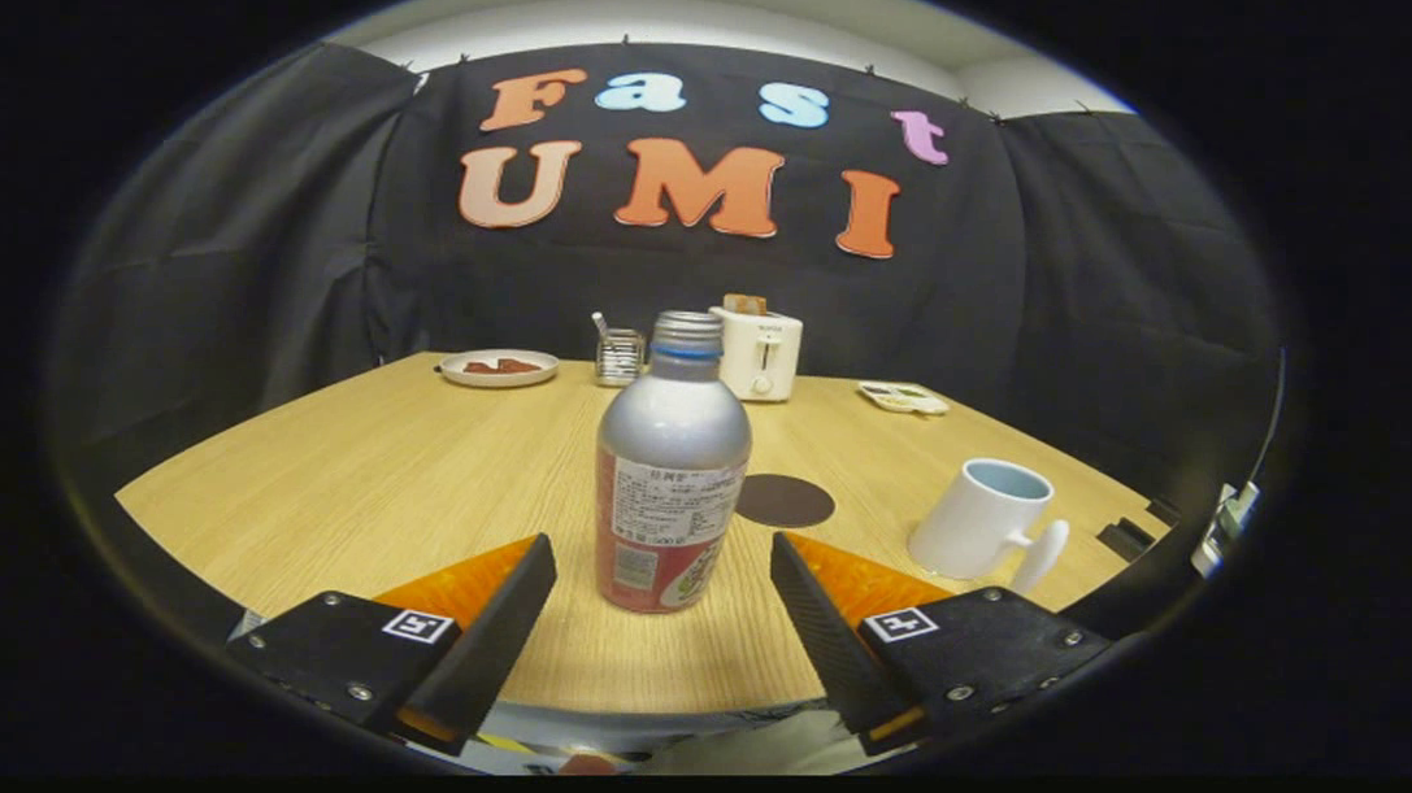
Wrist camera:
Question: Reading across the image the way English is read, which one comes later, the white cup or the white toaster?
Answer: the white cup

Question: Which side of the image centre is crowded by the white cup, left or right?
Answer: right

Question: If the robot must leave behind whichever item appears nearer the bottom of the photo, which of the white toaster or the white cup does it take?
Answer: the white toaster

